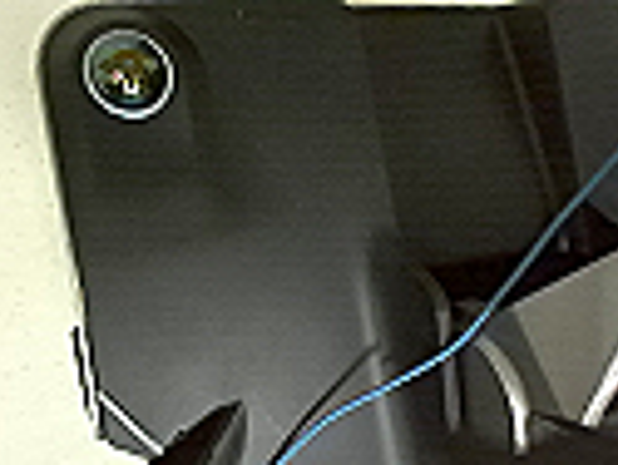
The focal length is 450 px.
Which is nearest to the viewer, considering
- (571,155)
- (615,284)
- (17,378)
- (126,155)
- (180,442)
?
(180,442)

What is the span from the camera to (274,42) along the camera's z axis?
0.32m

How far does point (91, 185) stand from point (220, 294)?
4.15 inches

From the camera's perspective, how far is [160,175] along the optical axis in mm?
294

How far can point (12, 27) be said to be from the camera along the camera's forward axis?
0.50 meters

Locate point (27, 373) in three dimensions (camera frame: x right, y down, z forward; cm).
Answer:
(-32.5, 16.3, 52.0)

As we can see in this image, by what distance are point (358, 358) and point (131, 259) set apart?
16.7 cm

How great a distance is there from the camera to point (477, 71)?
16.80 inches

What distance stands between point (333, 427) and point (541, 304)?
157 mm

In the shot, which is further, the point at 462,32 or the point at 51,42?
the point at 462,32

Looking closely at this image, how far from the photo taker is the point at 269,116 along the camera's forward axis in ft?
1.04

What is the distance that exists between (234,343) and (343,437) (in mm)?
101

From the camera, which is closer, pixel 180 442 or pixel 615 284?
pixel 180 442

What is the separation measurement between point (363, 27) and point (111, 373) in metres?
0.34

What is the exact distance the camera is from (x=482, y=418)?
0.933ft

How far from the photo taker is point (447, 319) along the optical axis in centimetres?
29.1

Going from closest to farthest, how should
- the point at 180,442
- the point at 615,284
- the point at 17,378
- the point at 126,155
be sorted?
the point at 180,442
the point at 615,284
the point at 126,155
the point at 17,378

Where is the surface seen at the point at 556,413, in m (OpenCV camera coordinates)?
(0.137, 0.100, 0.248)

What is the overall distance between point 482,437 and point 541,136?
286mm

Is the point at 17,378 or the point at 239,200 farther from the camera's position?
the point at 17,378

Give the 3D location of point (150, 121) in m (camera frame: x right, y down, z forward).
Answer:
(-0.103, -0.072, 0.293)

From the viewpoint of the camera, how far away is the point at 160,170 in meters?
0.29

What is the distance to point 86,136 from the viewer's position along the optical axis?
0.921 feet
